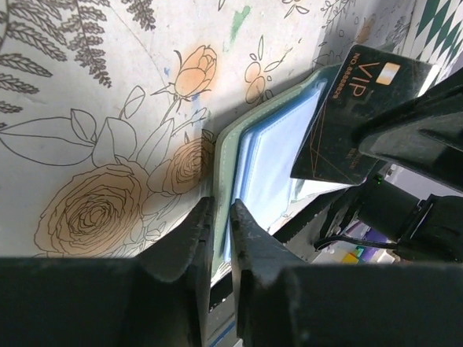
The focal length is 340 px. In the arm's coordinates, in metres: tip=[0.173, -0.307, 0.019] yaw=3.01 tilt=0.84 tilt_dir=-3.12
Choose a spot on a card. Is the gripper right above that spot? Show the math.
Card: pixel (360, 111)
Going straight down, the gripper lands at: (203, 192)
Offset right in the picture: about 0.095 m
Offset up in the picture: about 0.009 m
Picture right, in the arm's axes = (cos(yaw), sin(yaw)) = (cos(3.01), sin(3.01)) = (-0.991, 0.131)
Picture up, in the arm's axes = (-sin(yaw), cos(yaw)) = (-0.131, -0.991)
Move = offset right * picture right + offset up * picture up = 0.095 * (-0.991, 0.131) + 0.009 * (-0.131, -0.991) = (-0.095, 0.004) m
New position = tip + move = (0.173, -0.307) + (-0.095, 0.004) = (0.078, -0.303) m
Distance to move = sqrt((-0.095)^2 + 0.004^2) = 0.095 m
Lined up (within 0.02 m)? 0.095 >= 0.02, so no
